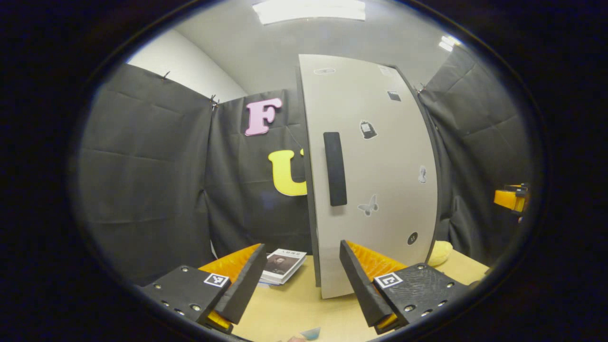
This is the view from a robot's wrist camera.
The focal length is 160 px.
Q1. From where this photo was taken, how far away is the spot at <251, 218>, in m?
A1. 1.004 m

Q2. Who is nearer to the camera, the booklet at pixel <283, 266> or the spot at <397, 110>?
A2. the spot at <397, 110>

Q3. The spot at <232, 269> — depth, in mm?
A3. 87 mm

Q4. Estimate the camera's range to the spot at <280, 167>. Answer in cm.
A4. 102.3 cm

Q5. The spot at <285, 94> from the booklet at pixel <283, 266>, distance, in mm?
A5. 1378 mm

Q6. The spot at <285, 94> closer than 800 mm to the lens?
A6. no

